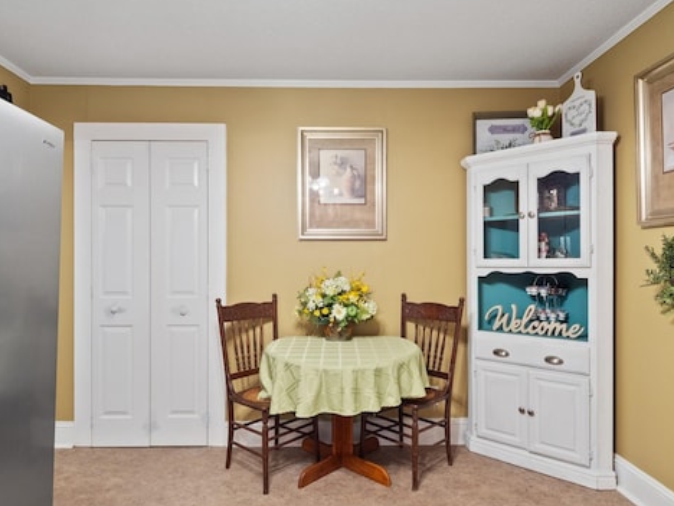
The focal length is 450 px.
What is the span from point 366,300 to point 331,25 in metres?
1.74

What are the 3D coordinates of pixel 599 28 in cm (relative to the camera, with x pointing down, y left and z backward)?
(-126, -148, -256)

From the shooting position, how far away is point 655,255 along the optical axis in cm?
228

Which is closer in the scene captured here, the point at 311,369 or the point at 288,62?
the point at 311,369

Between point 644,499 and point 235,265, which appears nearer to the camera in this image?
point 644,499

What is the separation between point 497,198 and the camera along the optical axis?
3.08 meters

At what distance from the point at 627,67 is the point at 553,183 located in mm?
729

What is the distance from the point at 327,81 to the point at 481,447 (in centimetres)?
278

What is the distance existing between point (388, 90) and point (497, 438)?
8.36 feet

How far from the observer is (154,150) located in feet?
10.5

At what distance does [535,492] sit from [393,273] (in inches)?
63.4

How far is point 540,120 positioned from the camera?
2894mm

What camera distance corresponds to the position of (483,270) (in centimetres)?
304

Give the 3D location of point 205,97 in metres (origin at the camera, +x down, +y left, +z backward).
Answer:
(-1.12, 0.95, -3.28)

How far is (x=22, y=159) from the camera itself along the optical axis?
5.50 feet

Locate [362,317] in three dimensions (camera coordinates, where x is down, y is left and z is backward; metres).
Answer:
(0.43, -0.17, -2.92)

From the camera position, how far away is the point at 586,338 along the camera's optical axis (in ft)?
8.85

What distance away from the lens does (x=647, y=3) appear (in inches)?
91.4

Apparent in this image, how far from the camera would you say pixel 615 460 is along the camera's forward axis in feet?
8.44

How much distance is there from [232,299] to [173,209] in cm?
76
